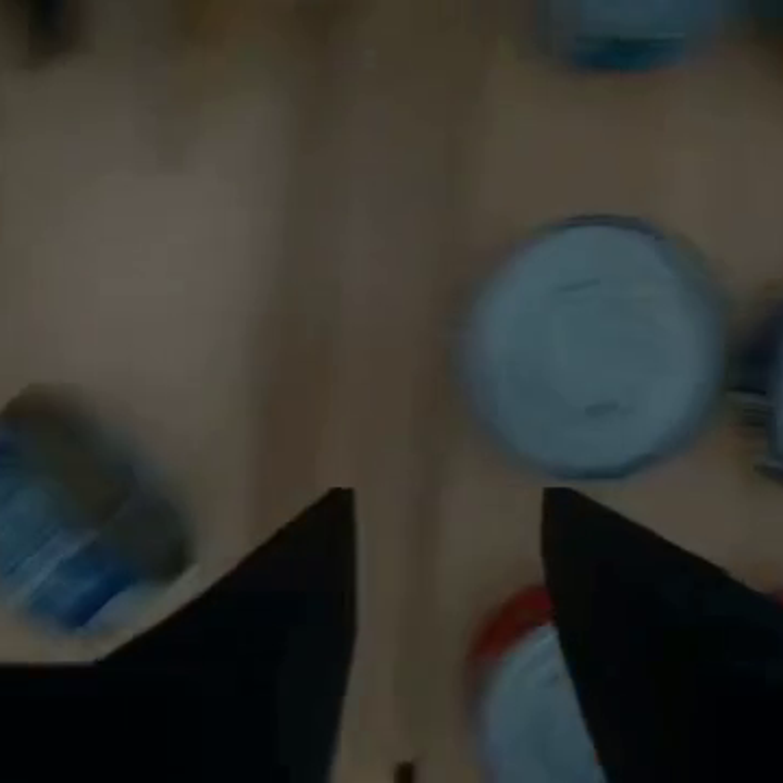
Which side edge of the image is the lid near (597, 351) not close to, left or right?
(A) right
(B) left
B
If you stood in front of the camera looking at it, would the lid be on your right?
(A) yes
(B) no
B
